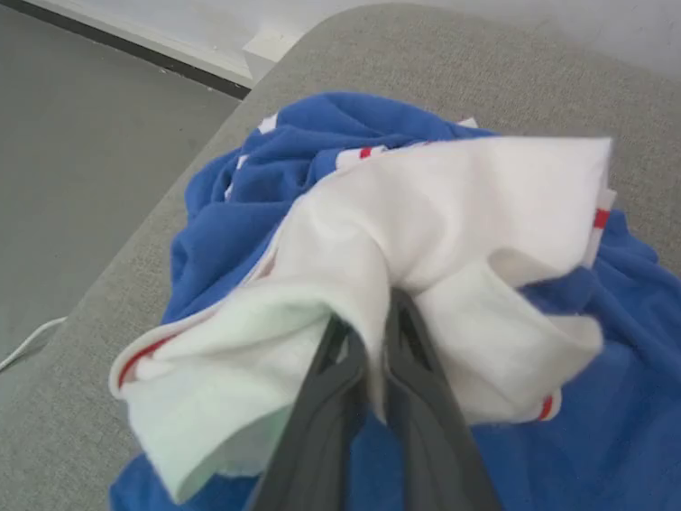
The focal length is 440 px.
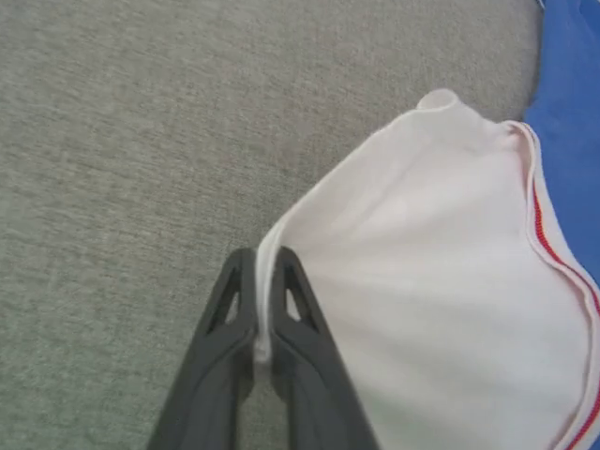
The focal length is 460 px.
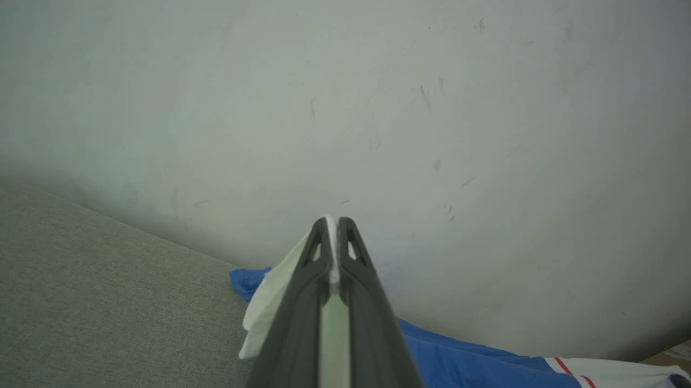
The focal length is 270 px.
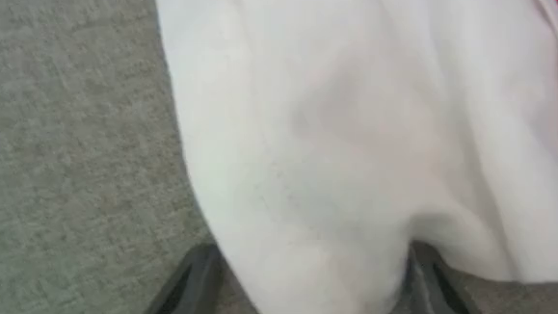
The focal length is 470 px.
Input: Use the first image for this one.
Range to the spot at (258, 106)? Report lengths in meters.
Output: 0.299 metres
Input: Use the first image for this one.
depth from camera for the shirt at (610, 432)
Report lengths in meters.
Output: 0.144 metres
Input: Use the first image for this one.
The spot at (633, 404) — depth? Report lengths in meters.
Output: 0.147 metres
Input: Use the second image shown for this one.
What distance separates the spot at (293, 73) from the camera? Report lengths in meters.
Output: 0.187 metres
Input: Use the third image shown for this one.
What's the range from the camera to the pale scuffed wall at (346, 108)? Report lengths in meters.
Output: 0.348 metres
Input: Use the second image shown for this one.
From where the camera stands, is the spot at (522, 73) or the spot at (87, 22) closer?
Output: the spot at (87, 22)
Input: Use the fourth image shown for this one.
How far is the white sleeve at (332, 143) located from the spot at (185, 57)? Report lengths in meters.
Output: 0.037 metres
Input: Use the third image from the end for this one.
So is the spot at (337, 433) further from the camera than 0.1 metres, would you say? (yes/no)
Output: no
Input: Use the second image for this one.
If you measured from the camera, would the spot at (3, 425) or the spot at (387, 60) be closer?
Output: the spot at (3, 425)
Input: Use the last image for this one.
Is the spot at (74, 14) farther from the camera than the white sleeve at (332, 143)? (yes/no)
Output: yes
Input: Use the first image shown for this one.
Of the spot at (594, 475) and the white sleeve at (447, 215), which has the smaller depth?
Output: the white sleeve at (447, 215)
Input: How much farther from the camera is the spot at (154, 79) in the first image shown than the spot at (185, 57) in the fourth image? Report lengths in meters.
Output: 0.741 metres
